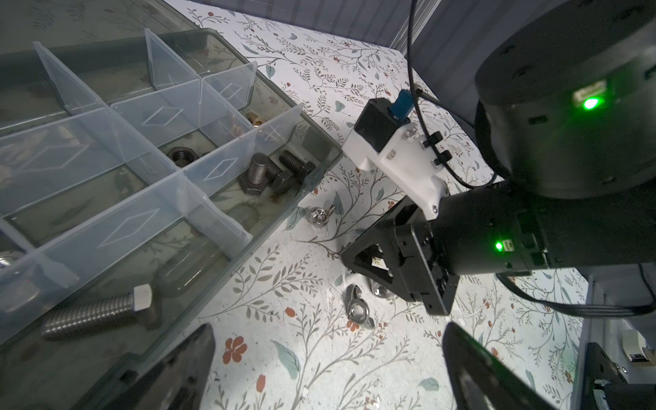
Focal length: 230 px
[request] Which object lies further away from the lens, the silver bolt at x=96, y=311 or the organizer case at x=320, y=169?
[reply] The organizer case
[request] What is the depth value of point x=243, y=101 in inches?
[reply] Approx. 10.6 inches
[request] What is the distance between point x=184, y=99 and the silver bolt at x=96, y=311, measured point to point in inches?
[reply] Approx. 6.1 inches
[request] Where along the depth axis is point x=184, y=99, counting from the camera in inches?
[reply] Approx. 7.7 inches
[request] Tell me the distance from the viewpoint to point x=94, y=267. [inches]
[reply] Approx. 5.5 inches
